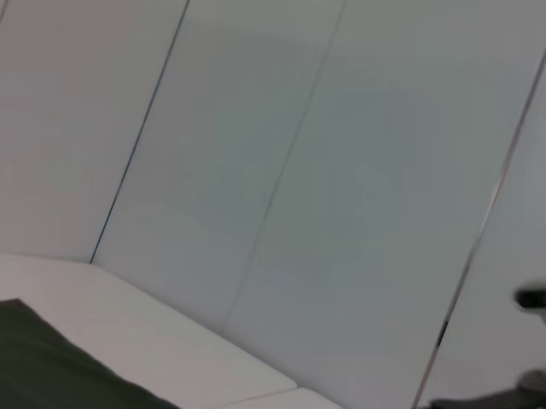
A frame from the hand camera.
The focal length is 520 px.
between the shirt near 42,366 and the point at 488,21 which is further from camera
The point at 488,21
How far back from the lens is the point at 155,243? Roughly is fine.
1.04 m
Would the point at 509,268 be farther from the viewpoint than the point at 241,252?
No
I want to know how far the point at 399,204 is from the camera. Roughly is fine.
0.84 m
